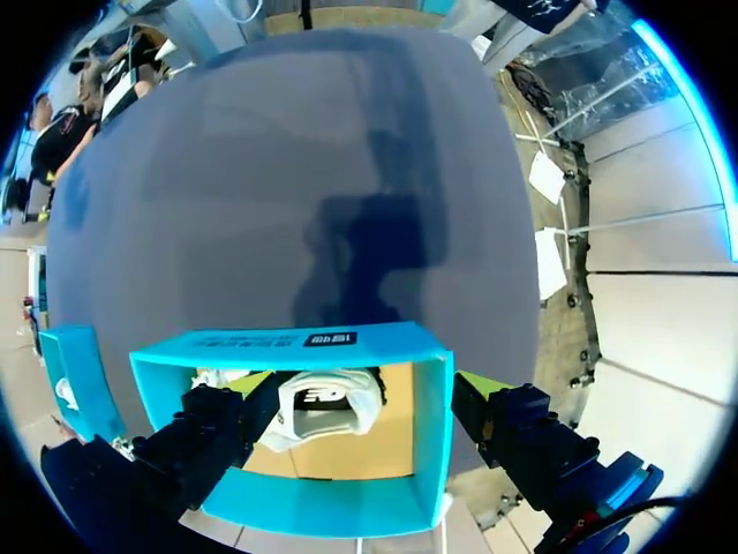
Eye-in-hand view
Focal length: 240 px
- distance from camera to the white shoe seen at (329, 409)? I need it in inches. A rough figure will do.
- 11 in
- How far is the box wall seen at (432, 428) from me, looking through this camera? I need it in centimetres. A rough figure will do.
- 24 cm
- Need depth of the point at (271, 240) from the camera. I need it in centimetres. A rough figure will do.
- 33 cm
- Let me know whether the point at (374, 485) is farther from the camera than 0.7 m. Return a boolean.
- False
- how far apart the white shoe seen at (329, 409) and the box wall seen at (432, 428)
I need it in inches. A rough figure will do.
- 5 in
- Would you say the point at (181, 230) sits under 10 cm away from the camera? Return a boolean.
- False
